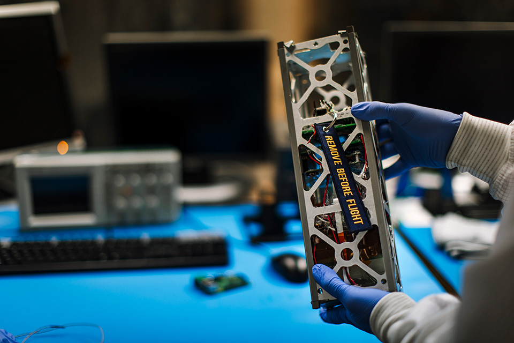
**Along the viewing direction, how far away is the blue nitrile glove at [410, 133]? (in centimetres) Digits only.**
80.2

**distance from camera to point [491, 72]? (in centimetres) Digits only.**
115.1

**Looking at this photo, what's the depth of the computer monitor at [190, 94]? (in centimetres) Digits only.**
125.0

**Now find how far the computer monitor at [190, 94] is from the black computer mouse at [290, 267]. (in centimetres) Digits only.**
53.3

**From where this photo was taken, how far away is the black computer mouse at [290, 267]? (in centimetres) Digits only.**
90.6

**What's the camera depth reading for the blue fabric tag at [343, 180]? (in centimetres) Digits only.**
69.8

**What distance separates point [12, 94] from the camera? (in centimetres) Digits only.**
106.7

**Depth reading at point [60, 88]? (in centimetres) Digits only.**
117.7

